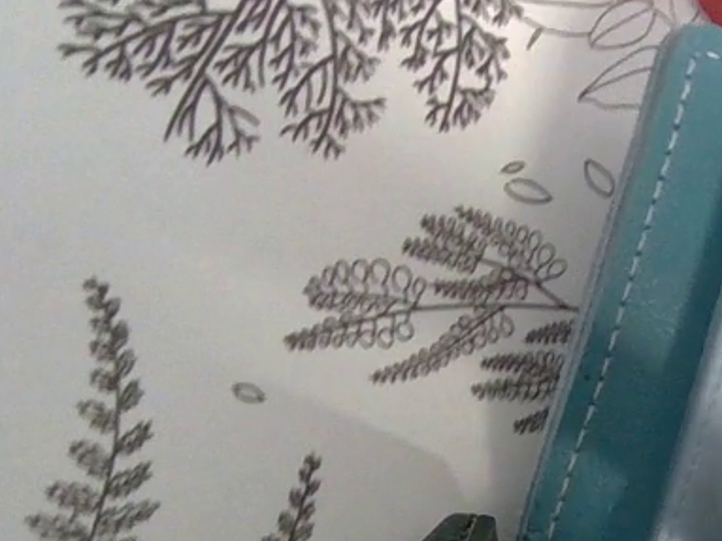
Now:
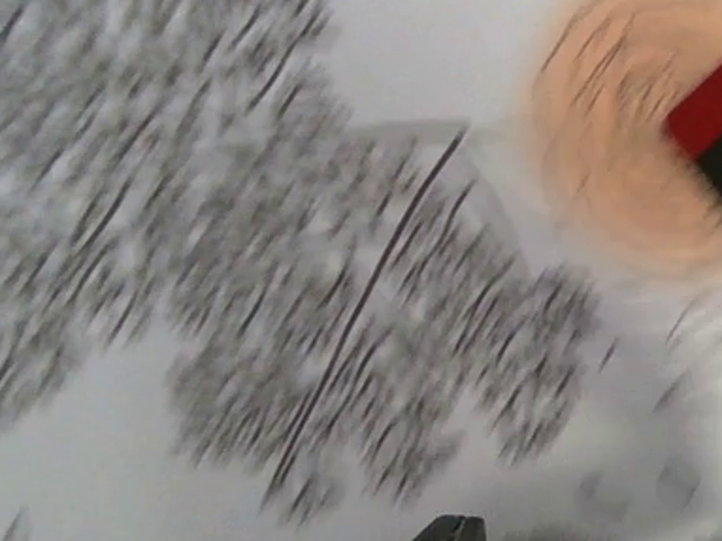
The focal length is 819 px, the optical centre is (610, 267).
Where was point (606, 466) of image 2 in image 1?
[527, 154]
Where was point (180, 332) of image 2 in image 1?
out of view
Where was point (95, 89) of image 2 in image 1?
out of view
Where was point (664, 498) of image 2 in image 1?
[583, 195]
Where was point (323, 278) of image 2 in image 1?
out of view
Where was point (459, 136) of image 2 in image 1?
out of view
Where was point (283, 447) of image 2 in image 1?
[187, 81]
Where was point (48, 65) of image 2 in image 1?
out of view
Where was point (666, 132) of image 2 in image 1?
out of view
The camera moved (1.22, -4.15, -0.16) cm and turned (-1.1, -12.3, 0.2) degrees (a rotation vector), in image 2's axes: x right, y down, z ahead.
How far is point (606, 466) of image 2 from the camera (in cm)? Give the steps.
Same point in image 1: (527, 154)
Lens distortion: small
Corrected for the turn = (527, 154) rotated by (1.1, 12.3, -0.2) degrees = (703, 138)
Disparity in y = 138 − 466 = -328 px
Pixels from centre = 138 − 267 = -129 px
Depth = (focal length × move down − pixels from centre × move ahead) ÷ disparity = (819 × (-4.15) − (-129) × (-0.16)) ÷ (-328) = (-3398.85 − 20.64) ÷ (-328) = -3419.49 ÷ (-328) = 10.4 cm
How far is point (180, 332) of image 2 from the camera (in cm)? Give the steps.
Same point in image 1: out of view, so can't triangulate
Estimated depth ≈ 8.9 cm
